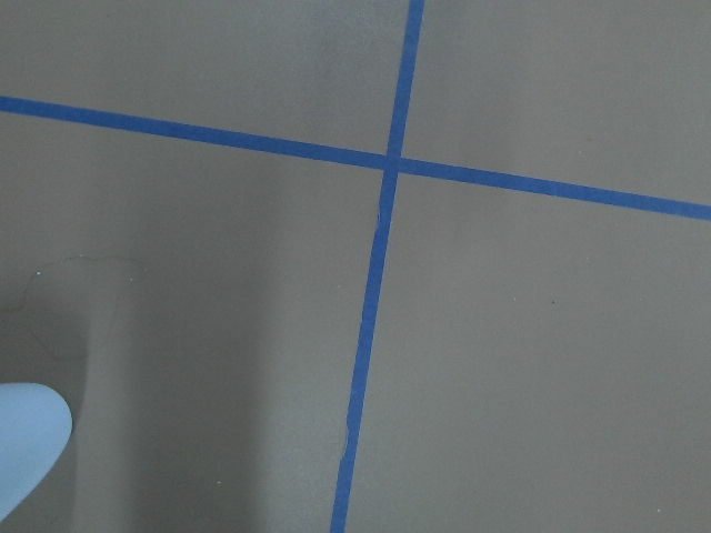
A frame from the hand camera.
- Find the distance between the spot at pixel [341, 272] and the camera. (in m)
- 0.351 meters.
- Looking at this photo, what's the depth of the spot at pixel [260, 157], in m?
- Looks like 0.345 meters.
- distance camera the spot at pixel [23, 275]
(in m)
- I'd estimate 0.340 meters.
